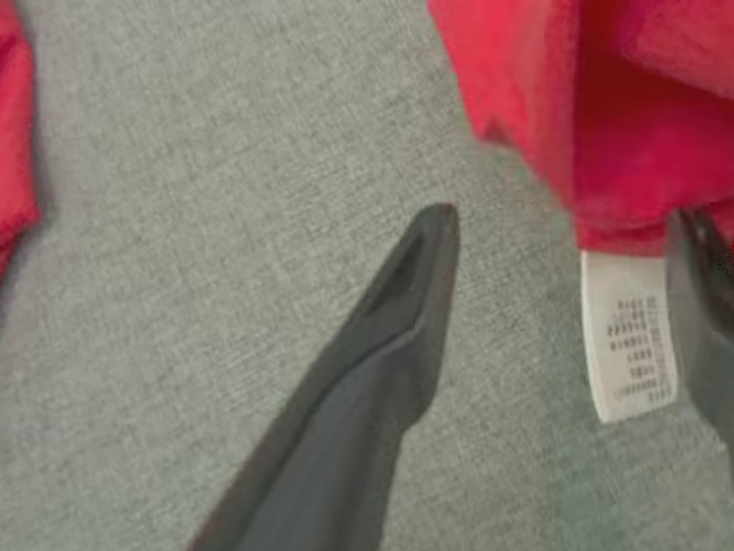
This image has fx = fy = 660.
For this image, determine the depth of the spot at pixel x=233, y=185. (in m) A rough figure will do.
Depth: 0.18 m.
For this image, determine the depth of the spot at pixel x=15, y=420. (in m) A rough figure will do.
Depth: 0.20 m.
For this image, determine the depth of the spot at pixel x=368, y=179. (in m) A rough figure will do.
Depth: 0.17 m.
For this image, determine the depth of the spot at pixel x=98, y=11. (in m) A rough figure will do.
Depth: 0.22 m.
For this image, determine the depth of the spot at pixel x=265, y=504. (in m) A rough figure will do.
Depth: 0.07 m.
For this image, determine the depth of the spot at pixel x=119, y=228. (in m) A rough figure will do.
Depth: 0.19 m.
